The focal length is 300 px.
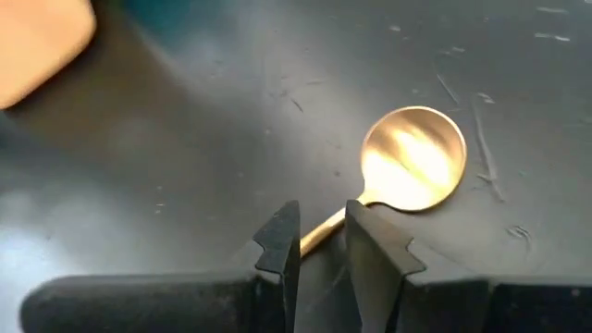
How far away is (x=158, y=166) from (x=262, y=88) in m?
0.075

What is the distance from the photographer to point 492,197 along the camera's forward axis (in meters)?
0.111

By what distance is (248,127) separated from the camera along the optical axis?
160 millimetres

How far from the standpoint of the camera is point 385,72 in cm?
14.2

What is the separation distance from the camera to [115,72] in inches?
8.57

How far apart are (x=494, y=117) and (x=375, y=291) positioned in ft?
0.288

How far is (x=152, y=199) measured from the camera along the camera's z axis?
6.60 inches

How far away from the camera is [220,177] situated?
0.156 meters

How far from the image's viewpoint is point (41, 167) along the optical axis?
21.3cm

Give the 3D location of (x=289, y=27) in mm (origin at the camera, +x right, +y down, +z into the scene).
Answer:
(-4, -80, 172)

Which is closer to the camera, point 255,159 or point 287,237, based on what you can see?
point 287,237

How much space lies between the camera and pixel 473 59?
13.0cm

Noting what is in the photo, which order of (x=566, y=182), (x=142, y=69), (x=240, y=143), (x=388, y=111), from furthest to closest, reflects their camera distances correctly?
(x=142, y=69)
(x=240, y=143)
(x=388, y=111)
(x=566, y=182)

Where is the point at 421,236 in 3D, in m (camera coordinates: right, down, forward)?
(0.048, 0.027, 0.115)

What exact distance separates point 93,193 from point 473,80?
0.216 m

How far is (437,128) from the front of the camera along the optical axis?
122 mm

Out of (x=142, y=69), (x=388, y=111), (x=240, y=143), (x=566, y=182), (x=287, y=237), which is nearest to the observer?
(x=287, y=237)

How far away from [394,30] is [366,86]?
32 millimetres

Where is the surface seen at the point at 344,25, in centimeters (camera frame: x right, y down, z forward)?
(2.6, -7.5, 15.9)

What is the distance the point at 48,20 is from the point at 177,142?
0.139 metres

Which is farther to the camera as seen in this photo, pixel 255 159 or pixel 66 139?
pixel 66 139

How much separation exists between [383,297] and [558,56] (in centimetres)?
12.0

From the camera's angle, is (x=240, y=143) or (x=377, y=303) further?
(x=240, y=143)
